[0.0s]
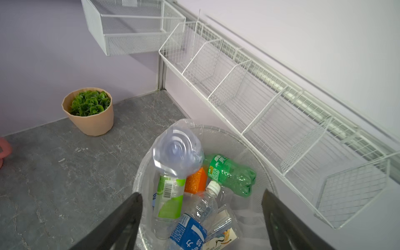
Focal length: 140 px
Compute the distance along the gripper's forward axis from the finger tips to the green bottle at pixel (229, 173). The along-axis distance from the fingertips to the green bottle at pixel (229, 173) works out to 170 mm.
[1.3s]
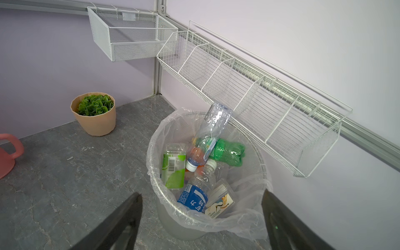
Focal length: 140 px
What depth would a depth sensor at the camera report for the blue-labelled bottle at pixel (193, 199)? As far as I can tell, the blue-labelled bottle at pixel (193, 199) is 317 mm from the camera.
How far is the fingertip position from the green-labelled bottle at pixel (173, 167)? From the end effector fingertips to the green-labelled bottle at pixel (173, 167) it is 248 mm.
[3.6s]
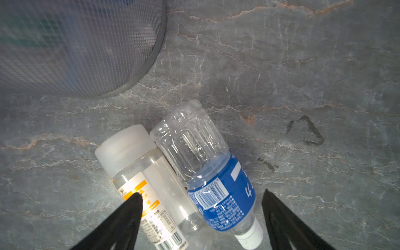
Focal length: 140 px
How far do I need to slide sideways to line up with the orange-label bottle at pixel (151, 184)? Measured sideways from the fingers, the position of the orange-label bottle at pixel (151, 184) is 50 mm to the left.
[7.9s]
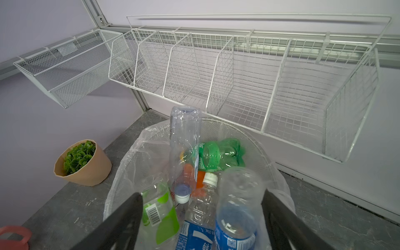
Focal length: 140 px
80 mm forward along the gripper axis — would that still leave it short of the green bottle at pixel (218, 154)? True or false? true
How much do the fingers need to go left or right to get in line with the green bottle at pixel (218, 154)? Lining my fingers up with the green bottle at pixel (218, 154) takes a sideways move of 36 mm to the right.
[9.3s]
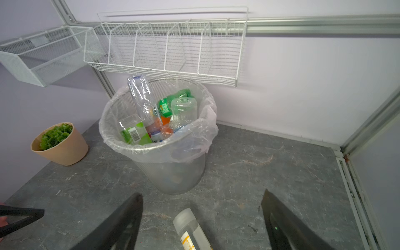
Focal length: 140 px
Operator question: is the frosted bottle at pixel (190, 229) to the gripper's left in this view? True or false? true
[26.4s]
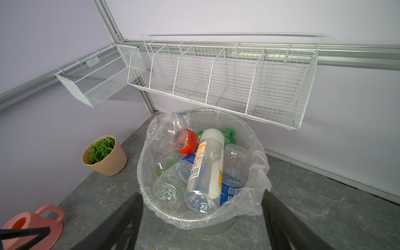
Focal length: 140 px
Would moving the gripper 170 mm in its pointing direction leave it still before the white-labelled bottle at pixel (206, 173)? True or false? false
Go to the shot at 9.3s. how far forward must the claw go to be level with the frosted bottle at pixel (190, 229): The axial distance from the jaws to the frosted bottle at pixel (190, 229) is 143 mm.
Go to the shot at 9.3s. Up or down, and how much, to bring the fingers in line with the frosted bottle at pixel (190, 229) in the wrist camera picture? The TCP, moving up or down in the tool frame to center on the frosted bottle at pixel (190, 229), needs to go 312 mm down.
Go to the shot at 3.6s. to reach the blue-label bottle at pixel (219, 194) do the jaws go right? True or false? true
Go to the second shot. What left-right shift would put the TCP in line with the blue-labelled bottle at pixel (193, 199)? The lateral shift required before the jaws line up with the blue-labelled bottle at pixel (193, 199) is 18 mm to the left.
